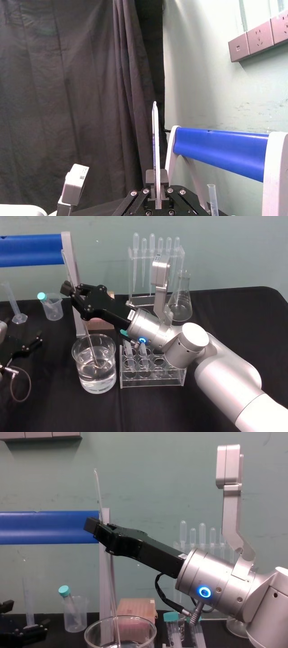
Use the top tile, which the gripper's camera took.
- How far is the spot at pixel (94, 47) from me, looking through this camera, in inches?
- 44.7 inches or so.
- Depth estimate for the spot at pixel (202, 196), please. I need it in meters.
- It's about 0.519 meters away.
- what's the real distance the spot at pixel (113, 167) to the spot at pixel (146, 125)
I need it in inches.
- Straight line: 16.5 inches.
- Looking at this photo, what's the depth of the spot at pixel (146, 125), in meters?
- The spot at pixel (146, 125) sits about 0.882 meters away.
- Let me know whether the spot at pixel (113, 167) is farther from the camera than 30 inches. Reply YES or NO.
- YES.
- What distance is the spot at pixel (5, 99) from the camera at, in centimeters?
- Maybe 105.6 centimeters.
